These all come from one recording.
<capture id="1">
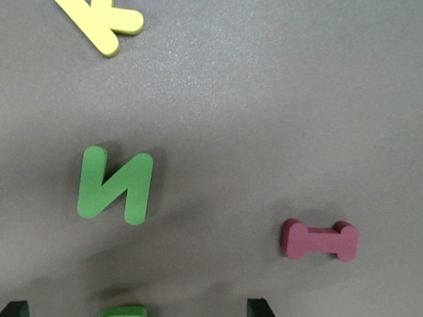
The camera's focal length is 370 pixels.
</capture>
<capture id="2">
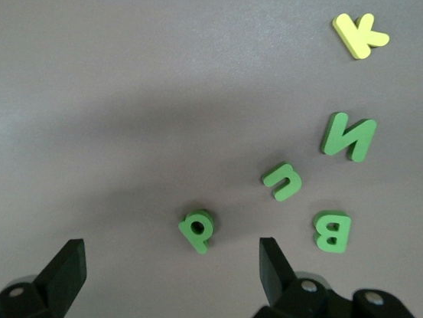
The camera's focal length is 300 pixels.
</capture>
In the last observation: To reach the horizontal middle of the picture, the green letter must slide left.
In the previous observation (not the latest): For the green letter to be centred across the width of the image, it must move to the right.
